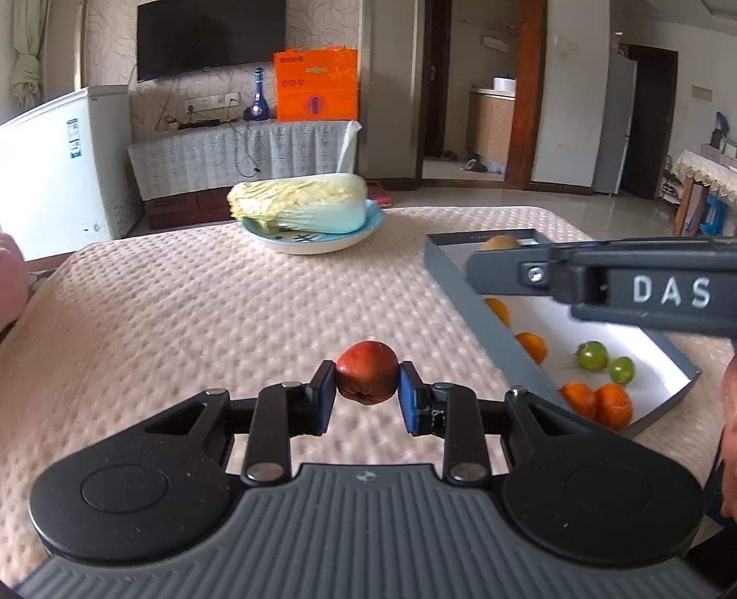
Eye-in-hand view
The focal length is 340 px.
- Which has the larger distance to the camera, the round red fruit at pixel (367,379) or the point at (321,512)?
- The round red fruit at pixel (367,379)
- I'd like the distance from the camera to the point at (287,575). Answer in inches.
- 1.4 inches
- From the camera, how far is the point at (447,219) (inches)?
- 22.0 inches
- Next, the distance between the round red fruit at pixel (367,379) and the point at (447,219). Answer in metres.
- 0.470 metres
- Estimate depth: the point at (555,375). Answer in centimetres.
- 26.2 centimetres
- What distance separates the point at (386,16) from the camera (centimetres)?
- 164.0 centimetres
